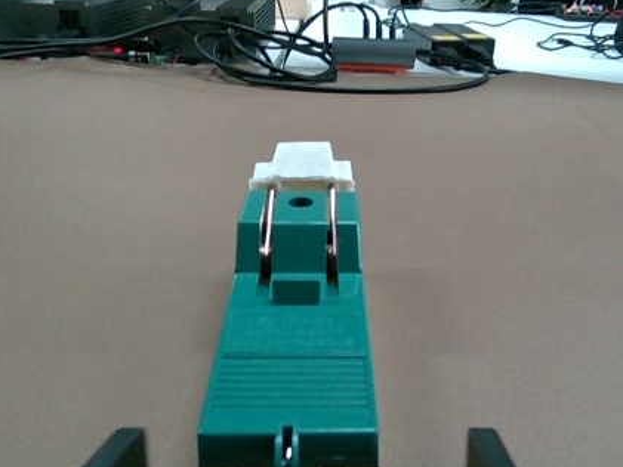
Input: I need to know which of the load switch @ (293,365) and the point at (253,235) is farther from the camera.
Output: That's the point at (253,235).
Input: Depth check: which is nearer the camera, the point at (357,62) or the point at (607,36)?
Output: The point at (357,62) is closer to the camera.
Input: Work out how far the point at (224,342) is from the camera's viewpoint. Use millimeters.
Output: Around 163 mm.
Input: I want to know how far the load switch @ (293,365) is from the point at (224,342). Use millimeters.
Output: roughly 22 mm
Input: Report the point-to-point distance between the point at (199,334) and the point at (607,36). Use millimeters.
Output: Straight line: 966 mm.
